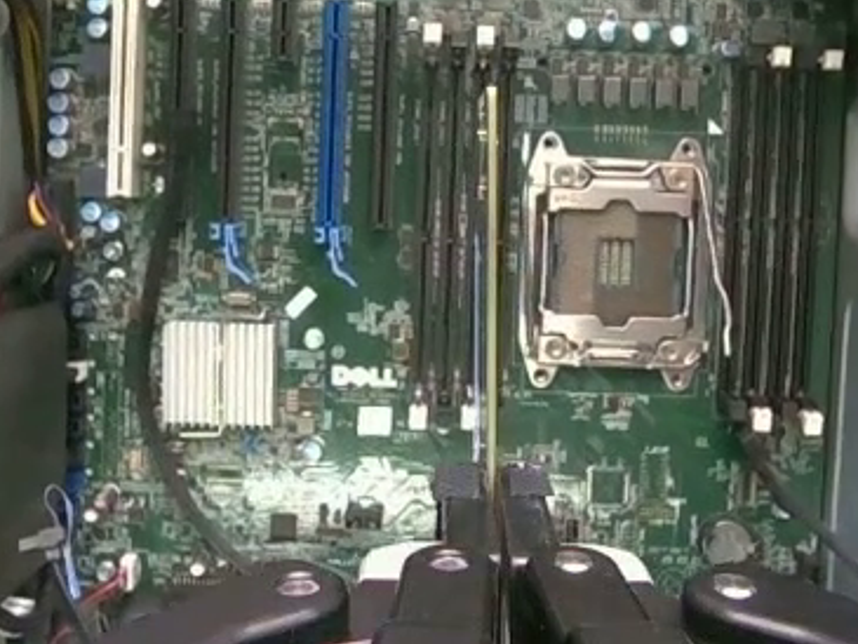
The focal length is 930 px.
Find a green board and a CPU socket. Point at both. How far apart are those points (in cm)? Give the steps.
Green board: pixel (638, 457), depth ≈ 37.9 cm
CPU socket: pixel (612, 247), depth ≈ 37.3 cm
Offset in the image plane ≈ 8.7 cm
Depth offset = 37.9 − 37.3 = 0.6 cm
Distance = √(offset in the image plane² + depth offset²) = √(8.7² + 0.6²) = 8.7 cm
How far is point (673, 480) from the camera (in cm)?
38.0
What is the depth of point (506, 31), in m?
0.355
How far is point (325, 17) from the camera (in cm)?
36.6
